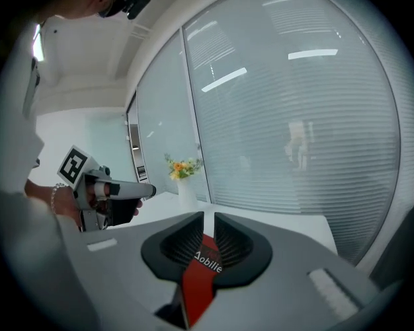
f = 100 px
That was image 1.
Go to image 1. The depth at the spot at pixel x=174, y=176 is forty-five centimetres.
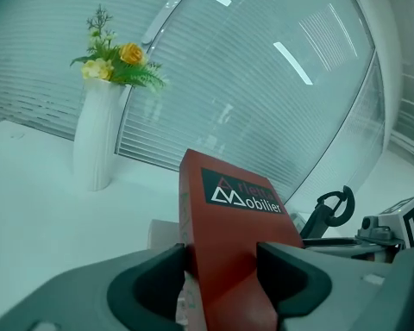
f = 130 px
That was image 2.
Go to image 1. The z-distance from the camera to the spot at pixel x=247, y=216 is forty-four centimetres.
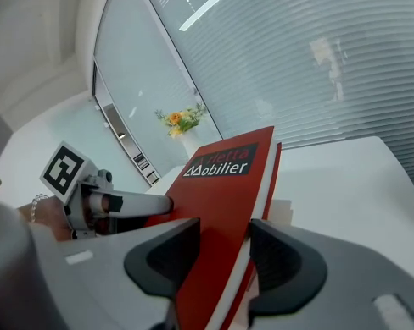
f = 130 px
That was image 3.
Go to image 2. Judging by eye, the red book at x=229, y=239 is nine centimetres from the camera.
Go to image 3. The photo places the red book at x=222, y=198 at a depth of thirteen centimetres.
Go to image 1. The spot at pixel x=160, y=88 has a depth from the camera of seventy-five centimetres.
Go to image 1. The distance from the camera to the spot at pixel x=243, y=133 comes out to forty-four centimetres.
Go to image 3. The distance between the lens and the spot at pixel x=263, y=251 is eight centimetres.
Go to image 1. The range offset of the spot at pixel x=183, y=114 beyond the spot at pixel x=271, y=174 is twenty-four centimetres.
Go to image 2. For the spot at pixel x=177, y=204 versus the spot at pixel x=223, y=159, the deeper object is the spot at pixel x=223, y=159.
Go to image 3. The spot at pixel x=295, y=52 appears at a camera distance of twenty-four centimetres.
